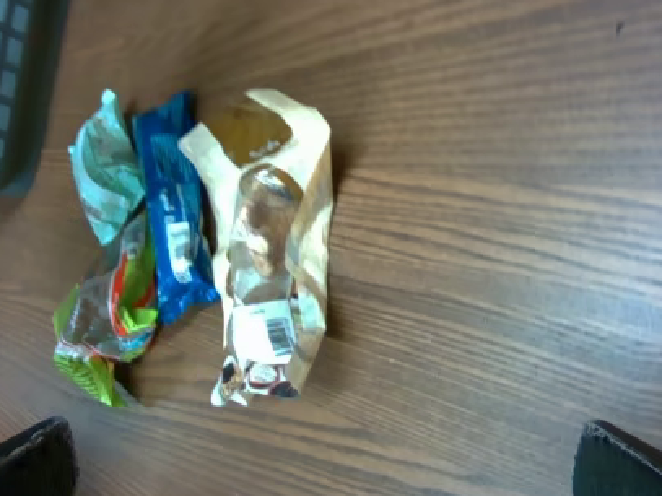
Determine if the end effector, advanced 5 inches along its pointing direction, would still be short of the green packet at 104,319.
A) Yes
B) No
A
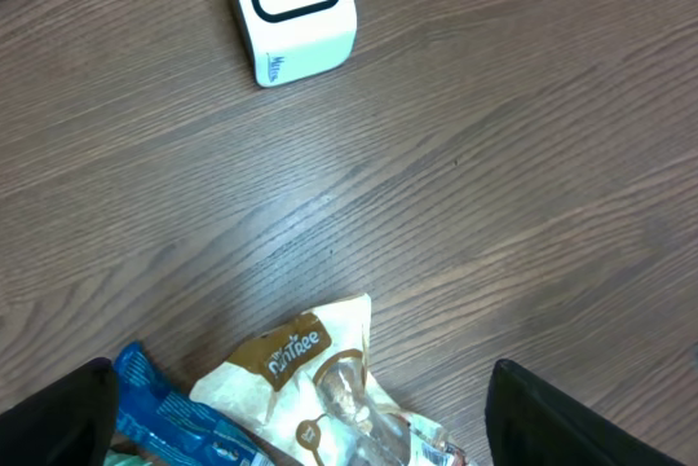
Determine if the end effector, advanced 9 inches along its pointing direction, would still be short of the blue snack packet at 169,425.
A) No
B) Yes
A
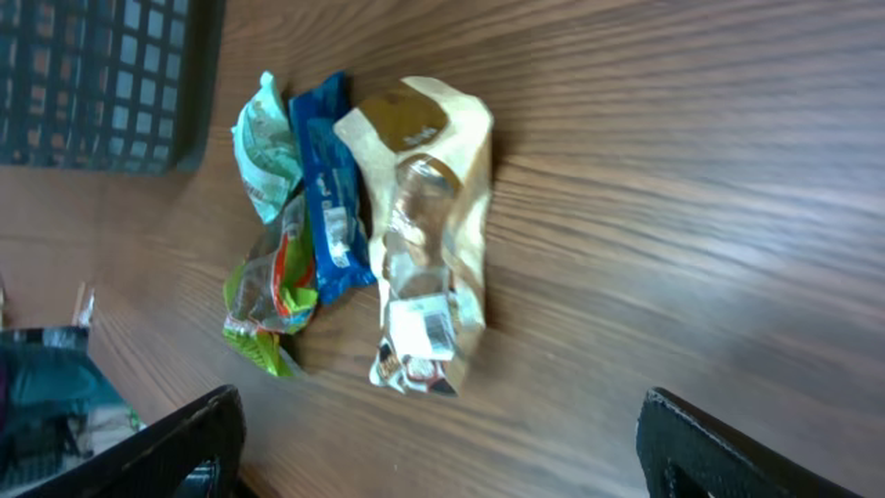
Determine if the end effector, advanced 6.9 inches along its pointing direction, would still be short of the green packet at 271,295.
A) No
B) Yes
B
